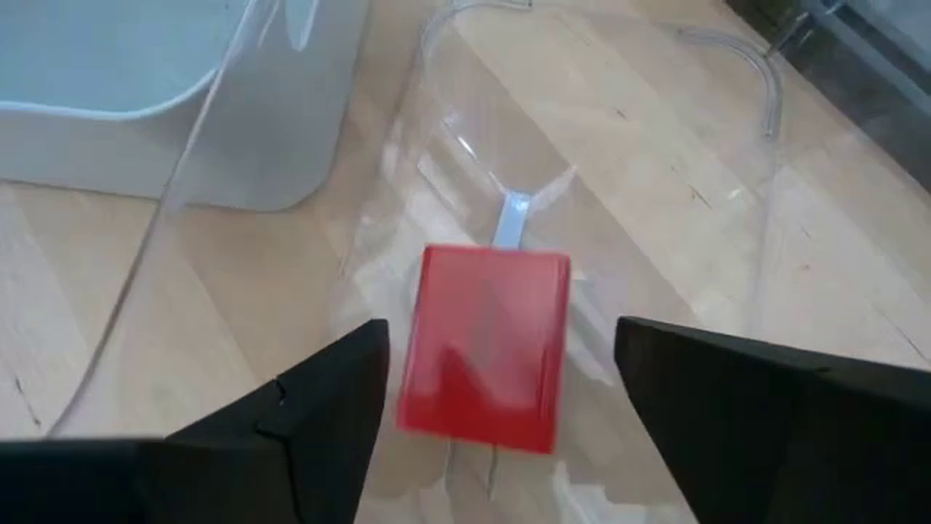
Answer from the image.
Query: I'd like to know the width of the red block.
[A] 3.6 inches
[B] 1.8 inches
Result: [B]
